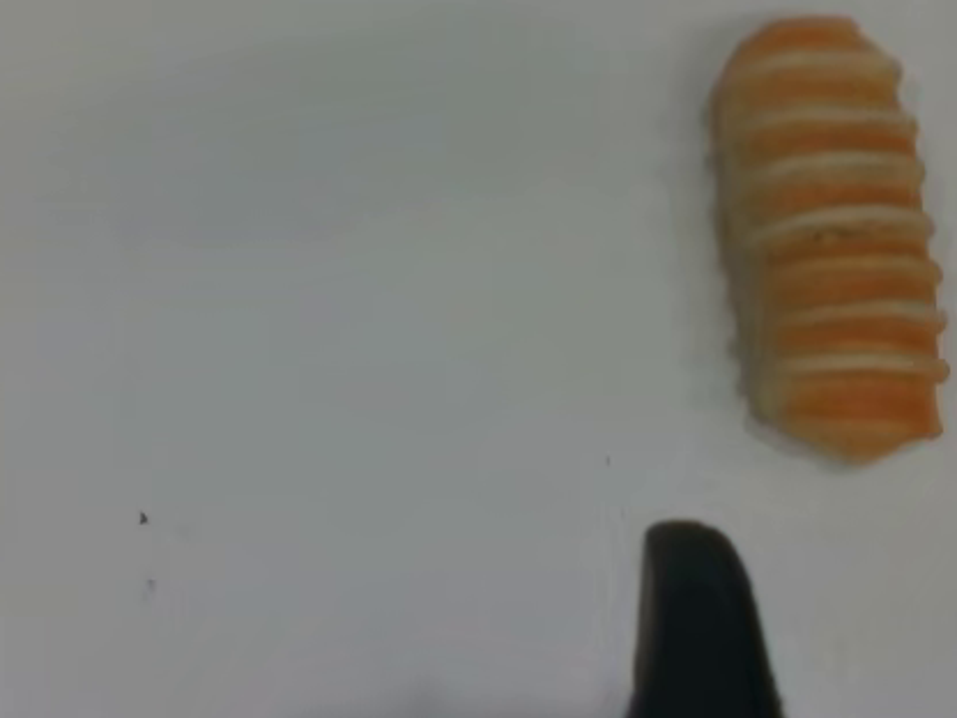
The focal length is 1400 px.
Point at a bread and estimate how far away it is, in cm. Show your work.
Position in the image: (829, 235)
Endpoints: (791, 19), (863, 462)
Span in pixels = sqrt((863 - 791)^2 + (462 - 19)^2) = 449 px
True span ≈ 14.9 cm
Distance = focal length * true span / span in pixels = 1400 * 14.9 / 449 = 46.5 cm
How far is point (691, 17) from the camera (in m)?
0.51
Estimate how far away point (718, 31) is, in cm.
50.8
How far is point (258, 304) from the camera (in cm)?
48.4
